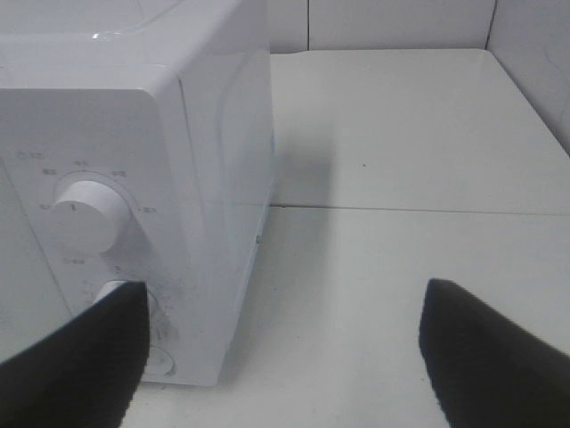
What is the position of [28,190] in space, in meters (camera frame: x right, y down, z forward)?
(-0.141, -0.003, 0.246)

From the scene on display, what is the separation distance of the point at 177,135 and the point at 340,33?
0.790m

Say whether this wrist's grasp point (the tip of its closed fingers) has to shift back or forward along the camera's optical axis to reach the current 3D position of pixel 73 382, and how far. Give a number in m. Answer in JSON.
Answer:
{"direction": "back", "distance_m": 0.041}

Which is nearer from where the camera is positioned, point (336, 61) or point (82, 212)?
point (82, 212)

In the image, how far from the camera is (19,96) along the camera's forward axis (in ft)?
0.700

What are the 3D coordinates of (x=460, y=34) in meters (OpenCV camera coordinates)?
(0.365, -0.335, 0.931)

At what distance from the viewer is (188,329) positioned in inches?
11.93

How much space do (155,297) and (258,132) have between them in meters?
0.235

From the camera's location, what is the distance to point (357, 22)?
93.2 cm

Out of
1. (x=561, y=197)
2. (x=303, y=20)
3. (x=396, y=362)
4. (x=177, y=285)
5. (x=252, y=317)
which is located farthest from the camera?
(x=303, y=20)

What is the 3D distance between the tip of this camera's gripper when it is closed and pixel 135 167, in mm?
143

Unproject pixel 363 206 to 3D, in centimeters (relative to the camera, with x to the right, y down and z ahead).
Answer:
(9.8, 1.3, 55.5)

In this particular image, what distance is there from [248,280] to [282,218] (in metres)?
0.124

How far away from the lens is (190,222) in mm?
268

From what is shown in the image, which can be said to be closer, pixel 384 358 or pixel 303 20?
pixel 384 358

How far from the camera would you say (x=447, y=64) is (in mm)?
952

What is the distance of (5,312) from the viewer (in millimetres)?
316

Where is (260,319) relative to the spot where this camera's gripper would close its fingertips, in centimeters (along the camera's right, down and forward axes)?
(-2.3, 8.4, 29.4)

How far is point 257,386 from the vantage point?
1.175ft

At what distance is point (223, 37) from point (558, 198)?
46.4 centimetres

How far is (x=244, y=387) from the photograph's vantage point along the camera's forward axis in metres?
0.358

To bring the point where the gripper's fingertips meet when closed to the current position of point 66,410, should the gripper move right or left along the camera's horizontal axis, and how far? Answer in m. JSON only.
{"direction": "left", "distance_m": 0.037}

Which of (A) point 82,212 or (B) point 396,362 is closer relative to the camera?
(A) point 82,212

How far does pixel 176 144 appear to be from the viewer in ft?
0.789

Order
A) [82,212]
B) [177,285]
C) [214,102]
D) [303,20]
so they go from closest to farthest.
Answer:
[82,212], [177,285], [214,102], [303,20]

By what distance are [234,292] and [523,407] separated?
32.2 cm

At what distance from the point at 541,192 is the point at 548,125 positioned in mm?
180
